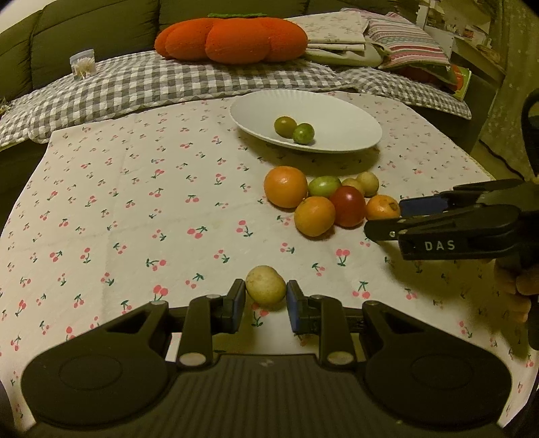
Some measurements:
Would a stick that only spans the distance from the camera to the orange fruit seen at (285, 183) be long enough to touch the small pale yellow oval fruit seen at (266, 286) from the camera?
Yes
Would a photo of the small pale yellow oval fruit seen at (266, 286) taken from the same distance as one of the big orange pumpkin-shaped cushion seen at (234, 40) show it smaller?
Yes
